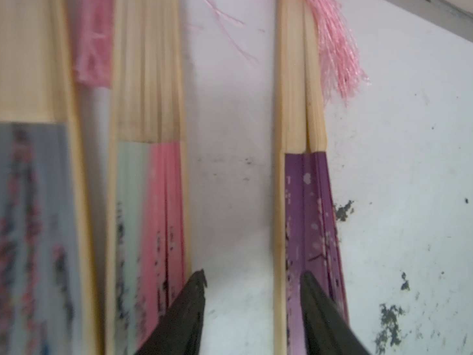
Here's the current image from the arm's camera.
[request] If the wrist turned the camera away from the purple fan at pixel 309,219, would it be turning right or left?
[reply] Left.
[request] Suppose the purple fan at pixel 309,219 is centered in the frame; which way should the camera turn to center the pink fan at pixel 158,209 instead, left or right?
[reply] Left.
